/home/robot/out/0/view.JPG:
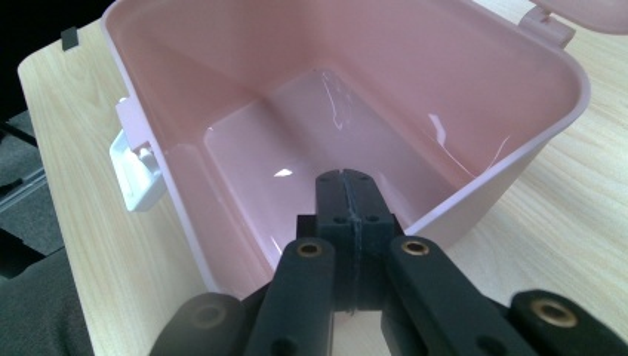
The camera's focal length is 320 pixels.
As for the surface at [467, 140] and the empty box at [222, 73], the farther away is the empty box at [222, 73].
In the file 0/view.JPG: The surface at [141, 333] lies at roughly 22.2cm from the camera.
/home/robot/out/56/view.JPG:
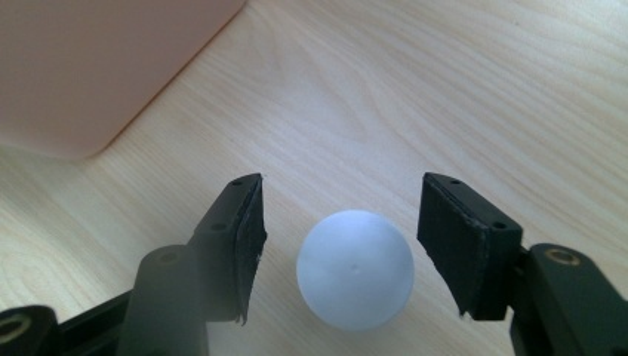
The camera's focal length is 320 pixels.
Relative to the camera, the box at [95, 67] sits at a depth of 13.6cm.
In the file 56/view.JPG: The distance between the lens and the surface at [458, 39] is 18.1cm.
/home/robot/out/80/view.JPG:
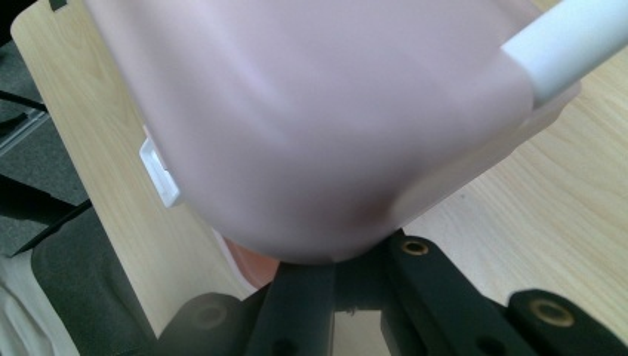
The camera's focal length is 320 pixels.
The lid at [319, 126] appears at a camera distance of 7.3cm.
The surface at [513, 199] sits 25.6cm from the camera.
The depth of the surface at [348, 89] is 7.5cm.
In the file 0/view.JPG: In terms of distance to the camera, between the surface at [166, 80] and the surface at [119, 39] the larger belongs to the surface at [166, 80].
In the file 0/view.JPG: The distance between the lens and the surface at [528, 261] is 20.6cm.
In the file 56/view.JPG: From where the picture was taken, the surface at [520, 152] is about 17.0cm away.
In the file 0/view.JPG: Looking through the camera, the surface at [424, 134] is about 24.9cm away.
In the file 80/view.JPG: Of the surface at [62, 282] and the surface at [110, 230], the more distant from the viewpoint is the surface at [62, 282].
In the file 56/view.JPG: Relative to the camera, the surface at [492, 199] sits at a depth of 16.6cm.
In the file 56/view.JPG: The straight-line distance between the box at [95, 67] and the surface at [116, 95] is 2.0cm.
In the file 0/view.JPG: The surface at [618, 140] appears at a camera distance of 23.6cm.
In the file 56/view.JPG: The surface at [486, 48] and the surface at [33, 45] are 20.8cm apart.
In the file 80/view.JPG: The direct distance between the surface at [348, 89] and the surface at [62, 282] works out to 43.8cm.
